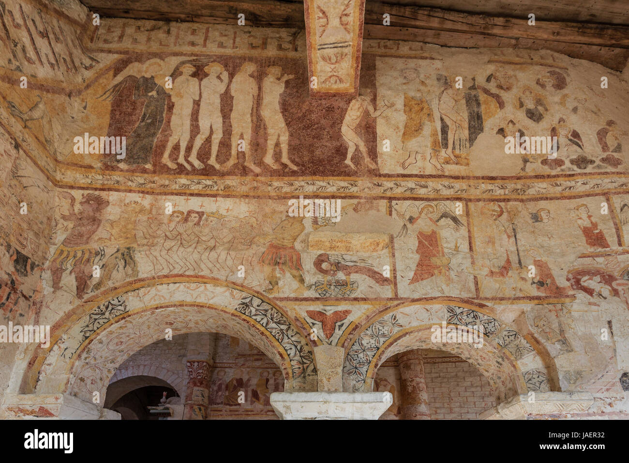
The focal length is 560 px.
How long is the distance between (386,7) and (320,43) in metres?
1.77

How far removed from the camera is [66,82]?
23.9 ft

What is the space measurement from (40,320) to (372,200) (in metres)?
4.18

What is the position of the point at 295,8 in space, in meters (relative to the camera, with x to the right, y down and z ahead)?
(-0.27, -3.15, 7.93)

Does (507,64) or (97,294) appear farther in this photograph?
(507,64)

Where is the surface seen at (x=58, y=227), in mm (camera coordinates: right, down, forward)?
(-3098, -50, 6809)

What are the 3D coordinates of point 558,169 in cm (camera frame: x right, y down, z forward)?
(322, -82, 743)

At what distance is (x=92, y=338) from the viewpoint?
6.32 m

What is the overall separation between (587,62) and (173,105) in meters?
5.98

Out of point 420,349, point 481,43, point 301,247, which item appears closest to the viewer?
point 301,247

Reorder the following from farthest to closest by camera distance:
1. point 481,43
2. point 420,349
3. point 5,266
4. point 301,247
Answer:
point 420,349
point 481,43
point 301,247
point 5,266

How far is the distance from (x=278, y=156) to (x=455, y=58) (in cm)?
302

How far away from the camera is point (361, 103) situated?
7742 mm

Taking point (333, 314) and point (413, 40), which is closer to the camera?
point (333, 314)

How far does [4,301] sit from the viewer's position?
228 inches

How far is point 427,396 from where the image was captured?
10.0m

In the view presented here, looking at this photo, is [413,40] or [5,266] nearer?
[5,266]

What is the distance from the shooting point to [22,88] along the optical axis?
637cm

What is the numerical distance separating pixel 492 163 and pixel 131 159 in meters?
4.75

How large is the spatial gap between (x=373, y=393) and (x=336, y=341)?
715 millimetres

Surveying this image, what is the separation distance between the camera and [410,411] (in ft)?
31.8

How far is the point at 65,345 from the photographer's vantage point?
6.22 m

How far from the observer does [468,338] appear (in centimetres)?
664
